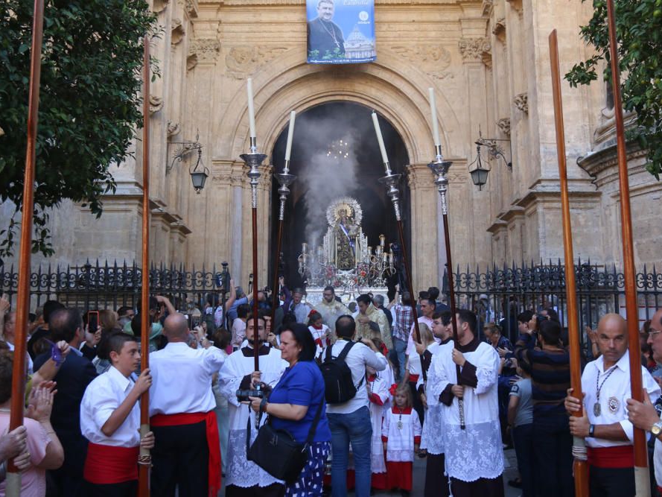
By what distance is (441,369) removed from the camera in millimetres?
5581

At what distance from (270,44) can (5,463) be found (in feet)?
60.3

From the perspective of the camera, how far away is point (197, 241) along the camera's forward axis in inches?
740

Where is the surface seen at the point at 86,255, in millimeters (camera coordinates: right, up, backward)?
(-5178, -142, -13878)

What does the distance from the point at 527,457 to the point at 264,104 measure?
15762 mm

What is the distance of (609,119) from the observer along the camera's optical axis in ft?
44.6

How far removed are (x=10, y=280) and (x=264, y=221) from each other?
34.0 feet

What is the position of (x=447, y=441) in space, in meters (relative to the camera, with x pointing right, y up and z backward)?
(0.96, -1.58, -5.37)

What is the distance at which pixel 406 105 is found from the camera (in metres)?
20.2

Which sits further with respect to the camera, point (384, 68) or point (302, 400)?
point (384, 68)

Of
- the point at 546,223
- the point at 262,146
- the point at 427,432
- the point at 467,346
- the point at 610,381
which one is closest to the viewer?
the point at 610,381

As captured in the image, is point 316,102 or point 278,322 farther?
point 316,102

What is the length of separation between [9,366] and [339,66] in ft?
59.6

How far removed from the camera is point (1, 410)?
3360 mm

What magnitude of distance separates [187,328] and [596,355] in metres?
4.20

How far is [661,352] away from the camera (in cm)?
326

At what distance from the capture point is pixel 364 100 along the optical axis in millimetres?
20557

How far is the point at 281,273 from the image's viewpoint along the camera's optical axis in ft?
66.5

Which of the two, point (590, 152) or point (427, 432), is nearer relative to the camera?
point (427, 432)

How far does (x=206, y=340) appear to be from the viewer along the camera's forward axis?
716 cm

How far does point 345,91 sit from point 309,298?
674cm

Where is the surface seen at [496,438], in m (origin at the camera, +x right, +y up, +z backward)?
(1.34, -1.54, -5.31)

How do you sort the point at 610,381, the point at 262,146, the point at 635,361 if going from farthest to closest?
the point at 262,146, the point at 610,381, the point at 635,361
